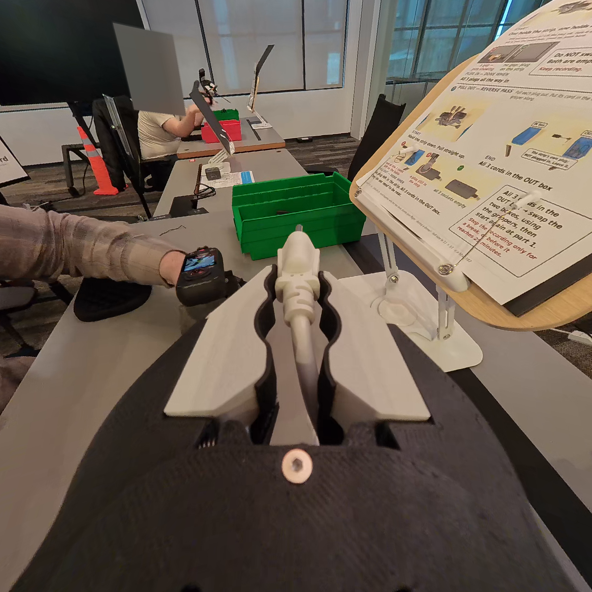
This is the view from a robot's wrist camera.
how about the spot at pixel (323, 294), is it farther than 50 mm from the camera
yep
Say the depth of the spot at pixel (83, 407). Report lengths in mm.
327
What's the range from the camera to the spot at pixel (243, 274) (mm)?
525
